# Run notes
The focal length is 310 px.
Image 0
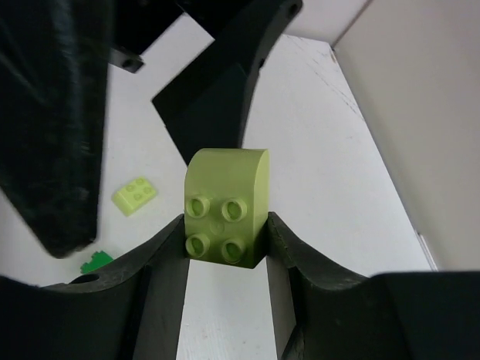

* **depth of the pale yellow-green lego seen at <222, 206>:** 12.0 centimeters
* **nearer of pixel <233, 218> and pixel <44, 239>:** pixel <44, 239>
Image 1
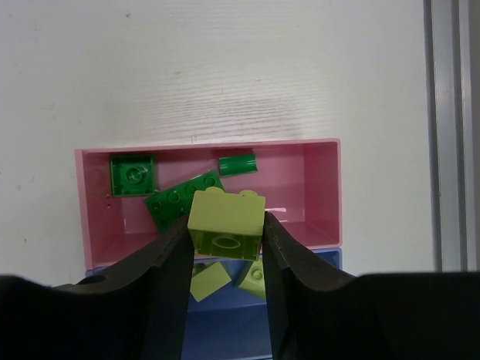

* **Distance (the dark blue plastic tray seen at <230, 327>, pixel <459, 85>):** 31.8 centimeters
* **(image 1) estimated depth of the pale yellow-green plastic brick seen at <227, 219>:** 12.9 centimeters
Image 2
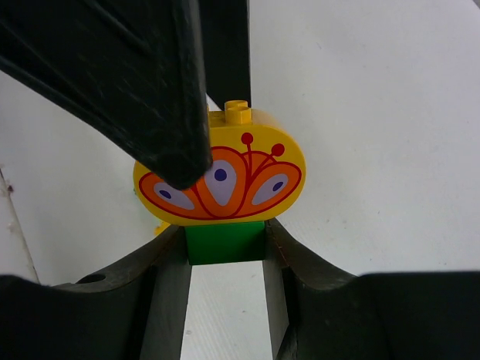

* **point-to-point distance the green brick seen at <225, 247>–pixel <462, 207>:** 36.9 centimeters
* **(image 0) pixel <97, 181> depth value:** 7.6 centimeters
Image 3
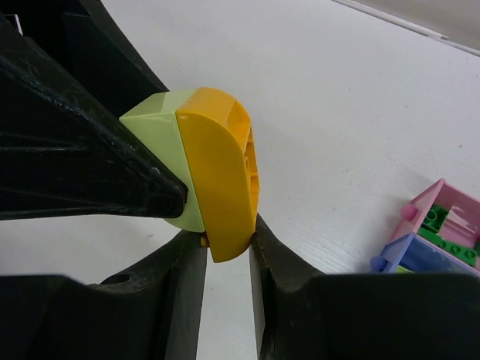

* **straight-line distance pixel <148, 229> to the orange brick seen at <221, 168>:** 33.7 centimeters
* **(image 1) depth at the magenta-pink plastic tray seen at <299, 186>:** 27.1 centimeters
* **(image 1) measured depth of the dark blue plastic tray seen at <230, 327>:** 24.4 centimeters
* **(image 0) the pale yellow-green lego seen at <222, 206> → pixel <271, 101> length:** 51.2 centimeters
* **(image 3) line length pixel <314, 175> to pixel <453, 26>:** 35.7 centimeters
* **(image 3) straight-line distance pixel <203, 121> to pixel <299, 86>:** 42.1 centimeters
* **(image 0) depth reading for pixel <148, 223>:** 40.8 centimeters
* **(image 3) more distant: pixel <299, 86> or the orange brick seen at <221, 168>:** pixel <299, 86>
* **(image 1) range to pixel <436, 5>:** 28.4 centimeters
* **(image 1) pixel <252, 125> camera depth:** 26.6 centimeters
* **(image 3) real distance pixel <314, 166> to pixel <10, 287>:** 41.8 centimeters
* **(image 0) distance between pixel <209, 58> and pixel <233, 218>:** 9.3 centimeters
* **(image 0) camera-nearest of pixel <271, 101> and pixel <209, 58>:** pixel <209, 58>
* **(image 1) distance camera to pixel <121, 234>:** 24.8 centimeters
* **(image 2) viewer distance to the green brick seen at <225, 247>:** 12.6 centimeters
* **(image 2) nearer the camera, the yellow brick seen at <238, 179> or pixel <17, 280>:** pixel <17, 280>
